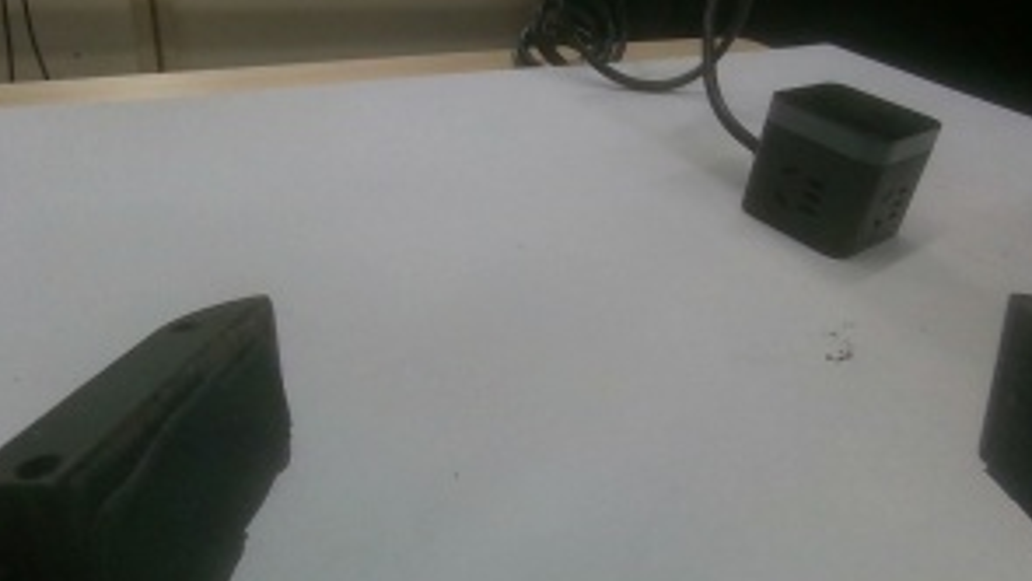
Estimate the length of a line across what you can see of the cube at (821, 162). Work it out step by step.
Physical span ≈ 7.2 cm
Edges: (759, 138), (909, 198)
Span in pixels = √((909 − 759)² + (198 − 138)²) = 162 px
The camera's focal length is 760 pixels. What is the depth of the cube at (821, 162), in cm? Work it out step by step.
Distance = focal length × physical span / span in pixels = 760 × 7.2 / 162 = 33.8 cm
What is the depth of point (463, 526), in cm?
18.5
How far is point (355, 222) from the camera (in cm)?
29.9
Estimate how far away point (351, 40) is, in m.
1.593
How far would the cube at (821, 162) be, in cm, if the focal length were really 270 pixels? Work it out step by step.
Distance = focal length × physical span / span in pixels = 270 × 7.2 / 162 = 12.0 cm
